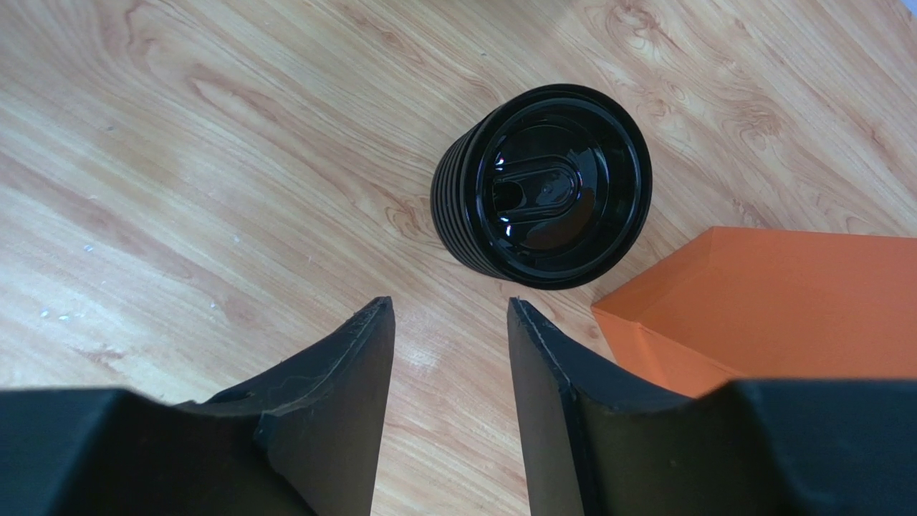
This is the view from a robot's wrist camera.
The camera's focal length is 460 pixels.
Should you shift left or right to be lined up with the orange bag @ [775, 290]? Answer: right
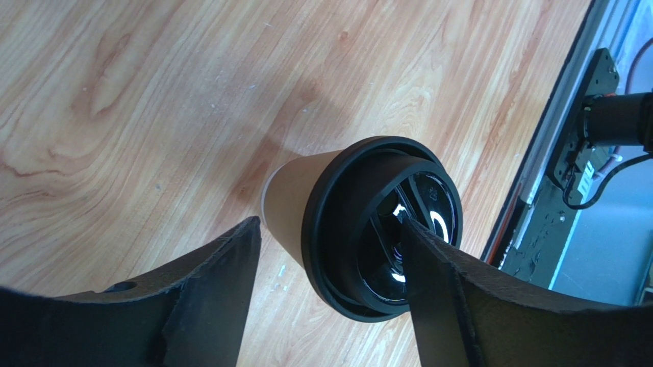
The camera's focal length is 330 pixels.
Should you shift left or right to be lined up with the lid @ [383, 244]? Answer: right
